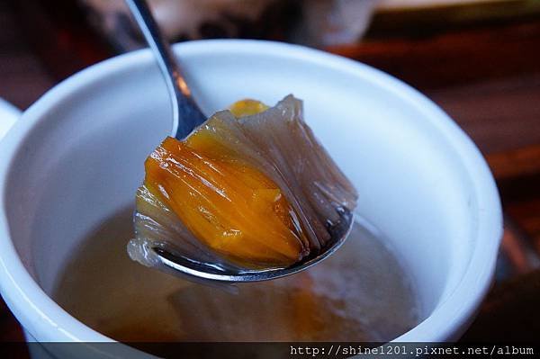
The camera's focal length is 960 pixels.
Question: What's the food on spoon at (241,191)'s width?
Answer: Approximately 3.9 centimeters.

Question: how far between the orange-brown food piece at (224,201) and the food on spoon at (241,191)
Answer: Approximately 0.4 centimeters.

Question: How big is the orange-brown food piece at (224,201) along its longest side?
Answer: Approximately 3.2 centimeters.

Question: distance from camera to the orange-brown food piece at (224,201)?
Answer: Approximately 17.2 centimeters.

